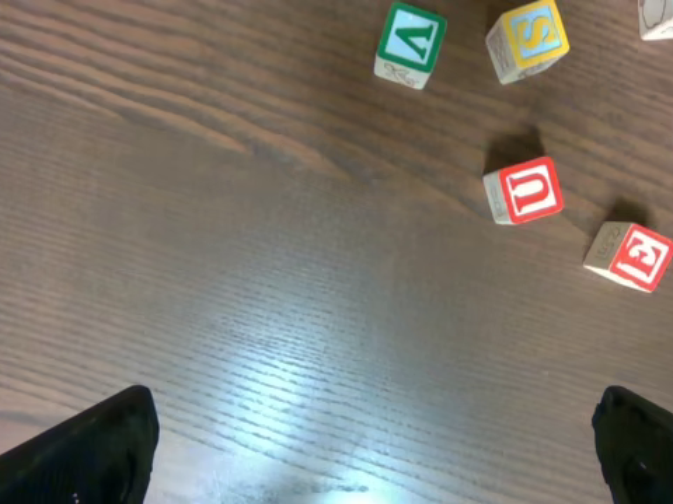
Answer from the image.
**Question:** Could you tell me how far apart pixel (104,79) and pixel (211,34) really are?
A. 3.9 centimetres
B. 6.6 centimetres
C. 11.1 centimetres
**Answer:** B

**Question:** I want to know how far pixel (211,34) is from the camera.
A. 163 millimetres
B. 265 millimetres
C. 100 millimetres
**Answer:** B

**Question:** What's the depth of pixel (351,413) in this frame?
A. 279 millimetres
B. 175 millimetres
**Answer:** A

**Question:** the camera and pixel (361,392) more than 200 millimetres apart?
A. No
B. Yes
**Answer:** B

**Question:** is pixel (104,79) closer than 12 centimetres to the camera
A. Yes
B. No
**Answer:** B

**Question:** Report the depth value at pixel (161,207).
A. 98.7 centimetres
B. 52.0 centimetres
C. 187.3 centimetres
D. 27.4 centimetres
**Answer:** D

